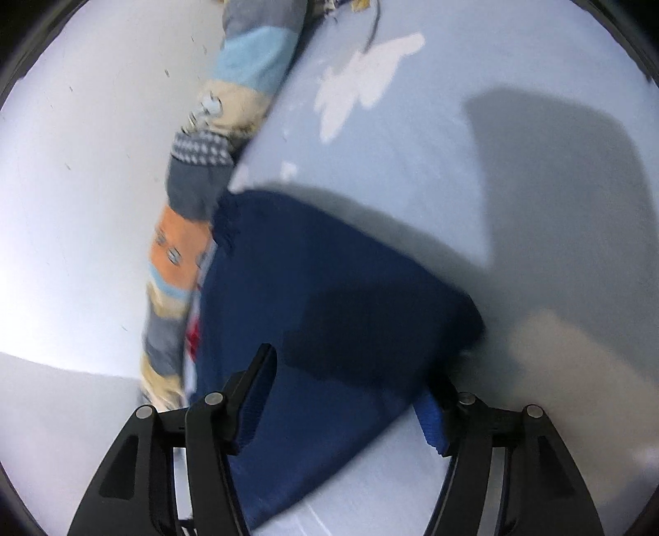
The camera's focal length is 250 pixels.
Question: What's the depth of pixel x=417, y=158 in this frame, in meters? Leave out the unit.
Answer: 0.107

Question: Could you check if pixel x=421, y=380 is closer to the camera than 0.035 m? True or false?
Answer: False

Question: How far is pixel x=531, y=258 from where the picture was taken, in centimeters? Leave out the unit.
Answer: 6.5

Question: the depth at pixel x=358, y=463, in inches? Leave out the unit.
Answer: 4.2

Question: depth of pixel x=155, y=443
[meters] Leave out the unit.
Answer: 0.048

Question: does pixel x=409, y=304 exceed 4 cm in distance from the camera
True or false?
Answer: True

